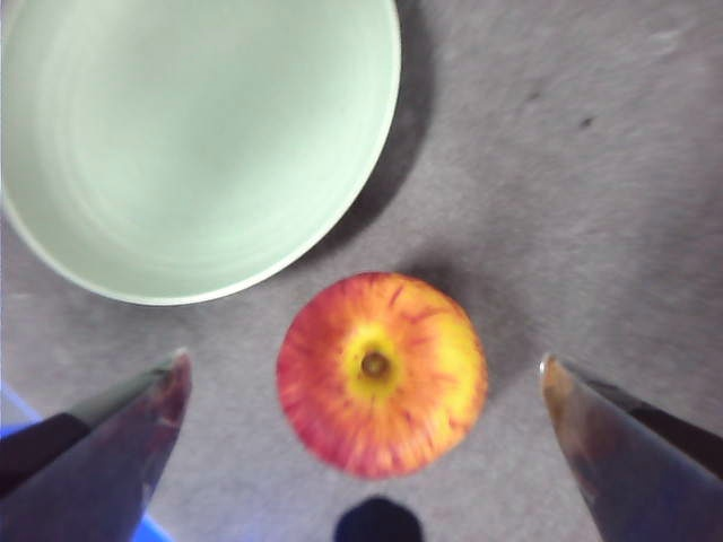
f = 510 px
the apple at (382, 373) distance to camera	162 mm
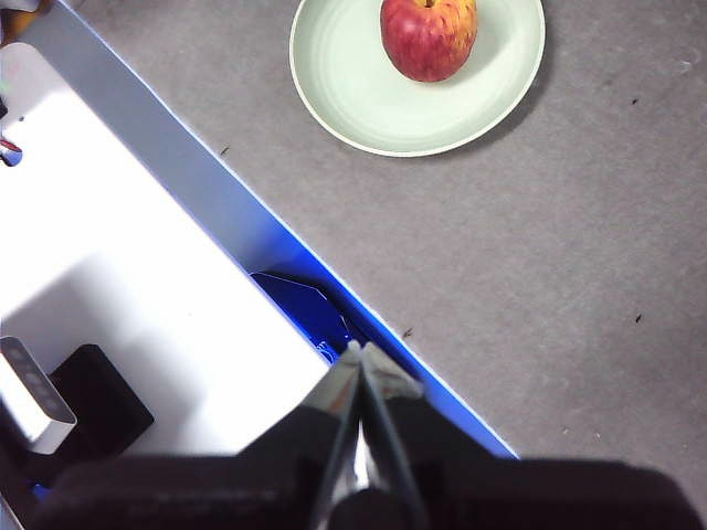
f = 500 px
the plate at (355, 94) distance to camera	420 mm
